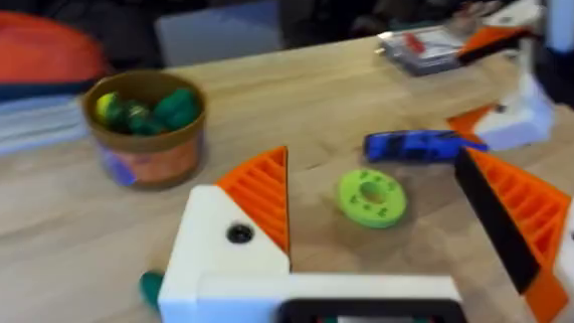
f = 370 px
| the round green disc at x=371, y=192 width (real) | 86 millimetres |
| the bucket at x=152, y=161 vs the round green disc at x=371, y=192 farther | the round green disc |
